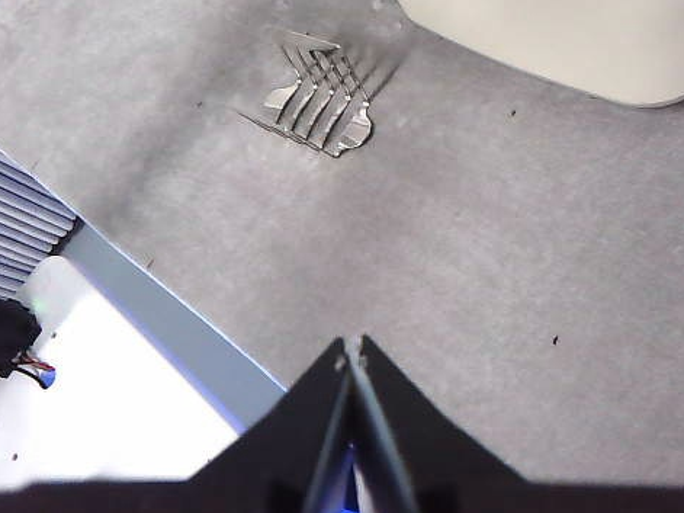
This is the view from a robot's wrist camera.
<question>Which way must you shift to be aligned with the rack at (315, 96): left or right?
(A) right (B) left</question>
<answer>B</answer>
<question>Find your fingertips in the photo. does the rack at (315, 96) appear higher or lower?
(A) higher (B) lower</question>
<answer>A</answer>
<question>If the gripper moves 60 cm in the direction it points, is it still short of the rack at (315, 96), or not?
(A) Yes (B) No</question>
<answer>B</answer>
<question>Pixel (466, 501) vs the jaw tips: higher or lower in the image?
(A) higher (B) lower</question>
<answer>B</answer>
